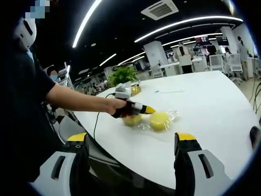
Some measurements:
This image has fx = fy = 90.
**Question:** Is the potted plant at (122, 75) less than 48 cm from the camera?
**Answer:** No

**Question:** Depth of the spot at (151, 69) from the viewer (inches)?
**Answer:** 137 in

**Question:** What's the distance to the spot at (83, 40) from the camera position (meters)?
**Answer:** 2.57 m

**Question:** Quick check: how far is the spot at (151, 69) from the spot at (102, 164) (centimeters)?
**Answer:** 369 cm

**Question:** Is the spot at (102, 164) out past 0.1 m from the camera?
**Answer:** Yes

